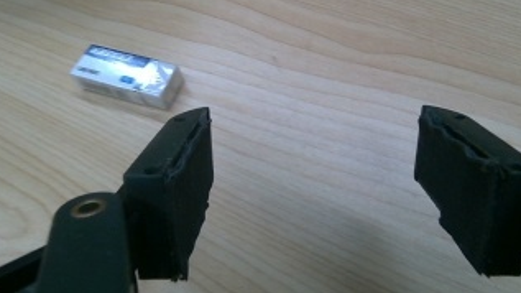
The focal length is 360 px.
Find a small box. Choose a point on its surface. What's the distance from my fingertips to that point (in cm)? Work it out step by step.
Where the fingertips would meet: pixel (312, 126), depth: about 11.2 cm
Small box: pixel (130, 76), depth: about 14.9 cm
Forward = object depth - fingertip depth = 14.9 - 11.2 = 3.7 cm
Right of the fingertips: about -7.3 cm
Down from the fingertips: about -1.8 cm
Straight-line distance = sqrt(forward^2 + right^2 + down^2) = sqrt(3.7^2 + (-7.3)^2 + (-1.8)^2) = 8.4 cm
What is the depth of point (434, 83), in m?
0.157
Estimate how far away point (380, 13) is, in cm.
17.9
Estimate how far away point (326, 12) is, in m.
0.181
